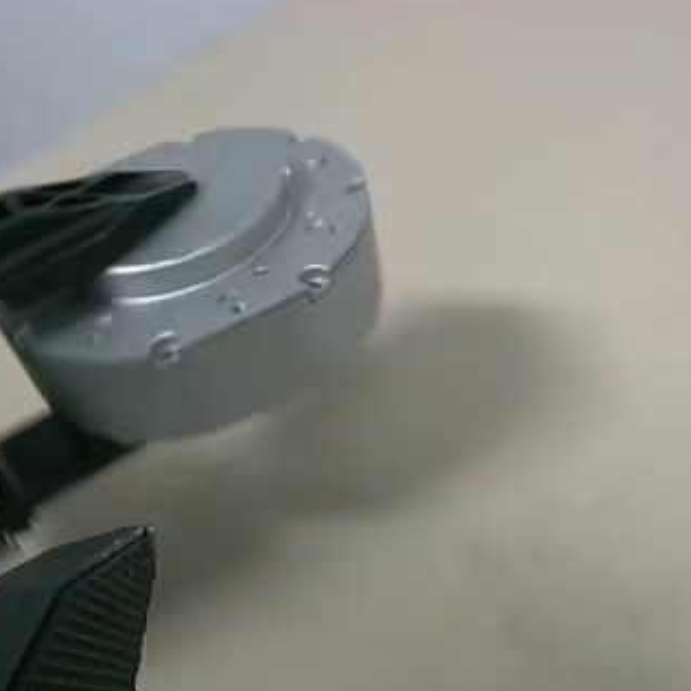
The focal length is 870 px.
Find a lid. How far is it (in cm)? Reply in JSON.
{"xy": [206, 217], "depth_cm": 17.9}
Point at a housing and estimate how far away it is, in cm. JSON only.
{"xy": [215, 274], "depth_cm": 17.3}
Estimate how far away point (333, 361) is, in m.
0.18
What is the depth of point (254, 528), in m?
0.23
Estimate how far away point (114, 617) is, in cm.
8.8
